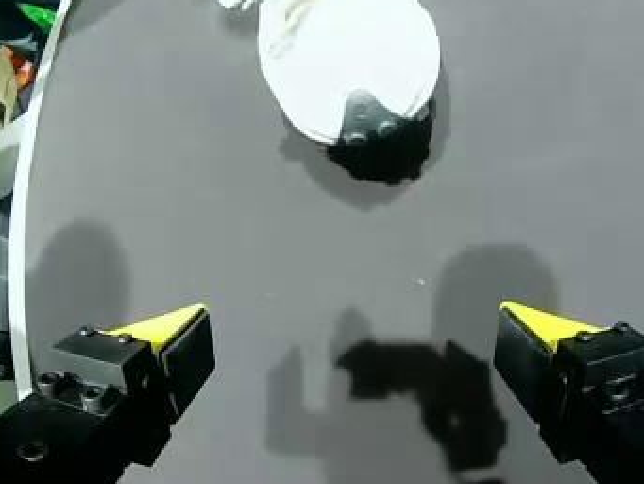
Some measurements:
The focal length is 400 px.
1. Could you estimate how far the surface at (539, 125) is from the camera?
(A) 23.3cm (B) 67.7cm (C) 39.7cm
(A) 23.3cm
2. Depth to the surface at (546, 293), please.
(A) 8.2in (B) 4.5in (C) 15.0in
(A) 8.2in
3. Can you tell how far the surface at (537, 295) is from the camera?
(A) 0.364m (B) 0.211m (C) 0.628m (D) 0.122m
(B) 0.211m
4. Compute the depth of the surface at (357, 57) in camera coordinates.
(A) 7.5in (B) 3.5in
(A) 7.5in
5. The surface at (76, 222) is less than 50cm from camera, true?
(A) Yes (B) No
(A) Yes
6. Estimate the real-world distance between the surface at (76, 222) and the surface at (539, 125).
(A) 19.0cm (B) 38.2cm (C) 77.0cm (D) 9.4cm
(B) 38.2cm
